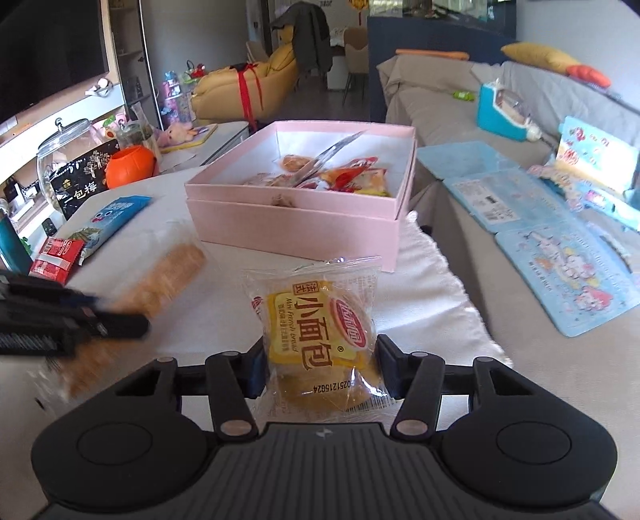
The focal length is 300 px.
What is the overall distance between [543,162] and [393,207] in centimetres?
72.8

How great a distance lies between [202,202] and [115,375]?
16.9 cm

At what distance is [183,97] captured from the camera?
2.66 m

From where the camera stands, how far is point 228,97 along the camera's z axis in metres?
1.53

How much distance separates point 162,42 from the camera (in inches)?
85.25

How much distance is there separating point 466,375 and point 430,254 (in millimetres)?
182

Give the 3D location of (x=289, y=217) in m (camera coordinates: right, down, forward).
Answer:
(-0.027, -0.042, 0.233)

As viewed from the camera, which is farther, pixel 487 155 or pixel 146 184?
pixel 487 155

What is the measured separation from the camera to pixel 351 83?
3233mm

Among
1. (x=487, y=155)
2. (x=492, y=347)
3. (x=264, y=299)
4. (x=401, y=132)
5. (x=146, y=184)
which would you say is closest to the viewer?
(x=264, y=299)

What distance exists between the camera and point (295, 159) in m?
0.38

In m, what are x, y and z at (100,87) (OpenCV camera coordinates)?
(-1.726, -1.401, 1.473)

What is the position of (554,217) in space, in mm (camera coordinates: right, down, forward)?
(413, -94, 414)

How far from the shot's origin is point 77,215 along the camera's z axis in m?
0.40

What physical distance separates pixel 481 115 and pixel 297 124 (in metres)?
0.72

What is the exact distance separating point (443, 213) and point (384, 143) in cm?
25.8

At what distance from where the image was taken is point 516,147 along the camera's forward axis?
0.69 meters

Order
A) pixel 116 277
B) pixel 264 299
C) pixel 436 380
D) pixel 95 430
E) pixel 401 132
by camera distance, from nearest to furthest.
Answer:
pixel 95 430 < pixel 436 380 < pixel 264 299 < pixel 116 277 < pixel 401 132

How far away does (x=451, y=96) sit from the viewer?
47.41 inches

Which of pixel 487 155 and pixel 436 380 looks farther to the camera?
pixel 487 155

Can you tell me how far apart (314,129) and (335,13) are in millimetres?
5169

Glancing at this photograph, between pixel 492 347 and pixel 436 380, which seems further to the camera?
pixel 492 347

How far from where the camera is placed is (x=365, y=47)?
7.385ft
